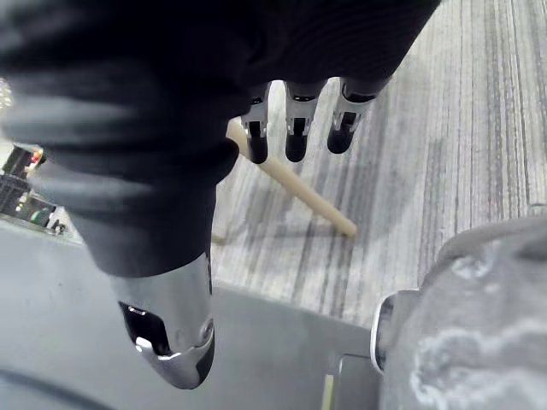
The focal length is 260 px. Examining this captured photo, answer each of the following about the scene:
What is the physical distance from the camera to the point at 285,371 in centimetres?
18.2

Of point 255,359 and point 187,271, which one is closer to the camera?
point 187,271

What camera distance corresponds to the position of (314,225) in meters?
0.487

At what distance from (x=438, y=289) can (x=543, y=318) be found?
3.7 cm

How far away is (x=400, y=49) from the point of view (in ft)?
0.221

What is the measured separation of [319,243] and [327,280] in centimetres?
6.9

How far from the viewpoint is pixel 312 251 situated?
0.465m

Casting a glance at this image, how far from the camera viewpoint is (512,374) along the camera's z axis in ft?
0.243

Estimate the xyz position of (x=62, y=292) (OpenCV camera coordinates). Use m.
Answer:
(-0.084, 0.032, 0.104)

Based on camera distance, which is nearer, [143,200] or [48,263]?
[143,200]

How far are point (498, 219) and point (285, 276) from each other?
0.321m

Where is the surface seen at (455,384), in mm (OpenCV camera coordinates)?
(61, 55, 82)

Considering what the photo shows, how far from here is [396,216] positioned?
0.386 m

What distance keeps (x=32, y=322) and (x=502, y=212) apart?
0.423 metres

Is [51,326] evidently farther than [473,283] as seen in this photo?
Yes

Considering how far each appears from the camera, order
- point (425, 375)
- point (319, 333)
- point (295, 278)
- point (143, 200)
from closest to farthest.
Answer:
point (143, 200), point (425, 375), point (319, 333), point (295, 278)

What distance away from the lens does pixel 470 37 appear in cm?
42.5

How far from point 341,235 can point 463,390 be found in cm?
36.4

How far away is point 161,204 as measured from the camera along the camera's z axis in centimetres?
4.6

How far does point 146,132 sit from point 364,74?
0.219 ft

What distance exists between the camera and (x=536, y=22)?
35.6cm

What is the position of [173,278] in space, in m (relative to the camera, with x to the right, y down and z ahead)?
(-0.020, 0.014, 0.055)

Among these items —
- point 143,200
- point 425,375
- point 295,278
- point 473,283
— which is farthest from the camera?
point 295,278
